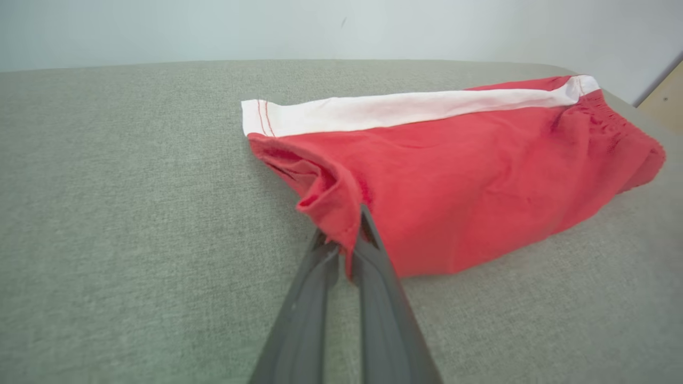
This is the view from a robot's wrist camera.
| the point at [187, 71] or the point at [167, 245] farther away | The point at [187, 71]. |
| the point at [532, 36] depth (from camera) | 22 inches. |
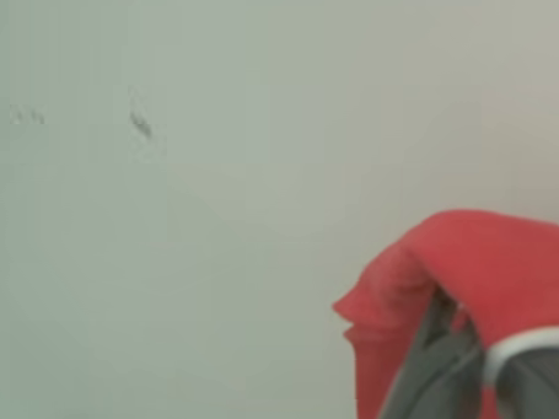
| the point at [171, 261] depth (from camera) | 11 inches. |
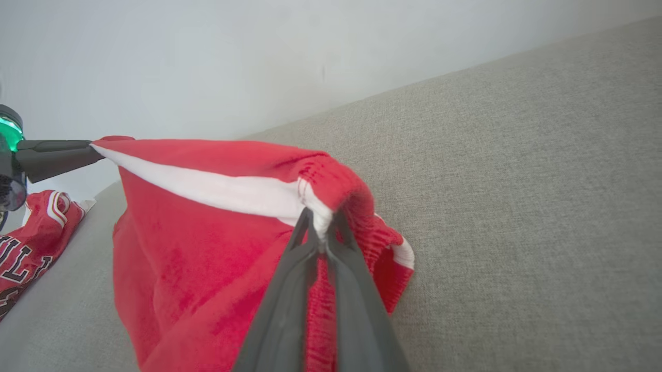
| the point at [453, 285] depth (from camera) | 5 inches. |
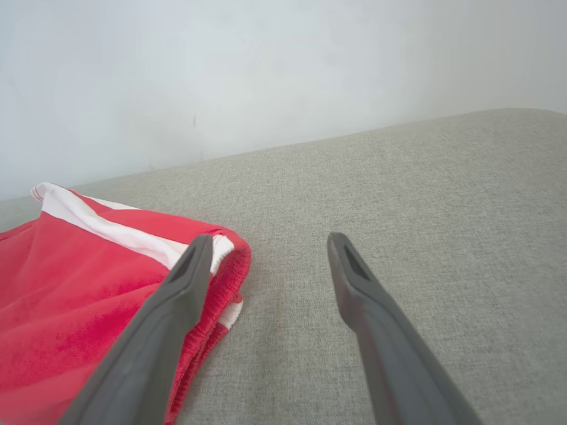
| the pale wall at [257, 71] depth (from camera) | 17 inches. |
